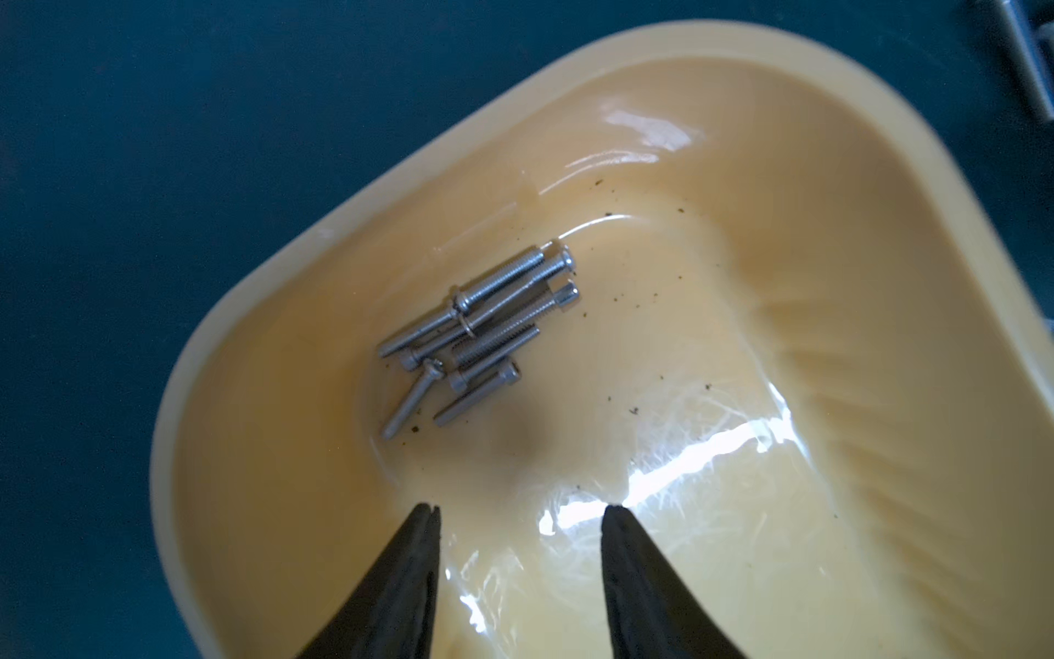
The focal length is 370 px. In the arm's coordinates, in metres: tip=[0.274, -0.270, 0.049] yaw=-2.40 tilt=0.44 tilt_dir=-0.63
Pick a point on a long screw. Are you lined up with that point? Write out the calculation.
Long screw: at (470, 351)
Going straight down, the gripper lands at: (532, 469)
Offset right in the image ~ -0.021 m
Offset up in the image ~ 0.039 m
Image right, in the arm's axes = (cos(yaw), sin(yaw)) = (cos(-2.40), sin(-2.40)) = (-0.737, -0.675)
Image up, in the arm's axes = (-sin(yaw), cos(yaw)) = (0.675, -0.737)
Move = offset right * image right + offset up * image up = -0.021 * (-0.737, -0.675) + 0.039 * (0.675, -0.737) = (0.042, -0.015) m
Target = tip + move = (0.274, -0.270) + (0.042, -0.015) = (0.316, -0.285) m
Length of the move = sqrt(0.042**2 + (-0.015)**2) = 0.045 m
Lined up (within 0.02 m)? 0.045 >= 0.02, so no
